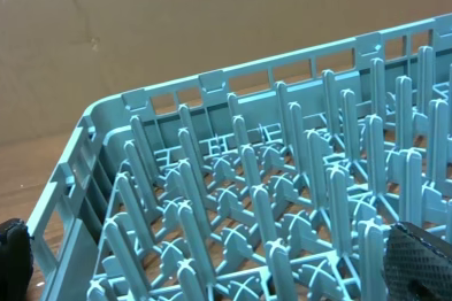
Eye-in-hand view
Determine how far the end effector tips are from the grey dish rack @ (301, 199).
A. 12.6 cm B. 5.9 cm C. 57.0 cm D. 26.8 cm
D
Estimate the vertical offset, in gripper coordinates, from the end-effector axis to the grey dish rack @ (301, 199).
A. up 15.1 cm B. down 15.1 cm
B
